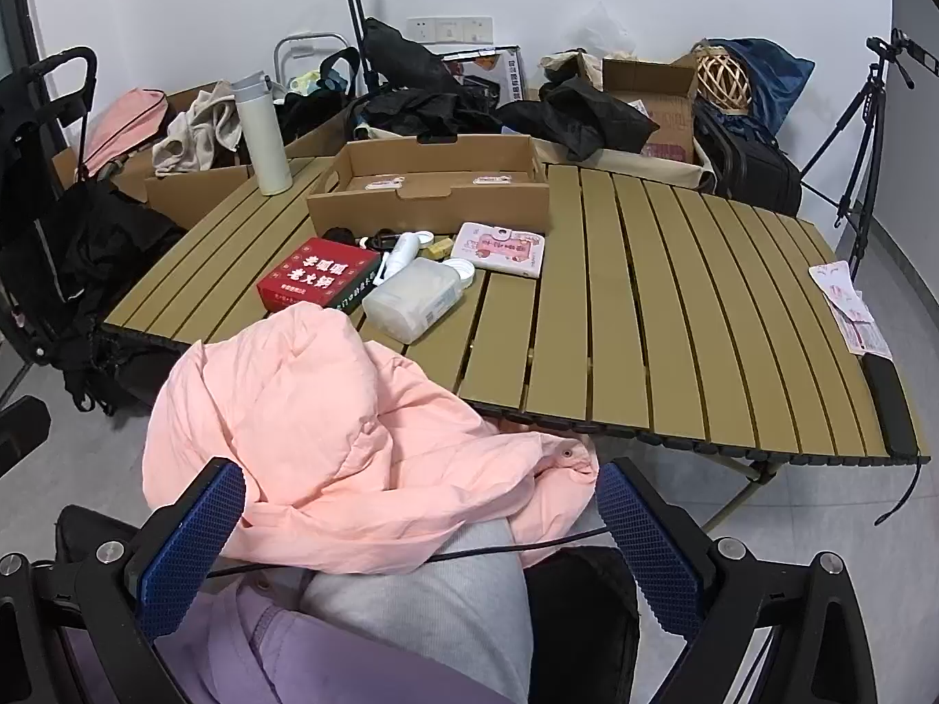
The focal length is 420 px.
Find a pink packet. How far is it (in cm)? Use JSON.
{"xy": [500, 249], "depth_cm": 48.4}
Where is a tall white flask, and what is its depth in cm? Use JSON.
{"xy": [260, 135], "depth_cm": 62.1}
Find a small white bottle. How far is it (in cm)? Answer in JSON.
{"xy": [403, 249], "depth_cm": 49.1}
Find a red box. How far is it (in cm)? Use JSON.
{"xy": [318, 277], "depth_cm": 45.8}
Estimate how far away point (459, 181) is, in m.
0.656
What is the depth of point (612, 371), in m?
0.368
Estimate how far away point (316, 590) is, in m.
0.256
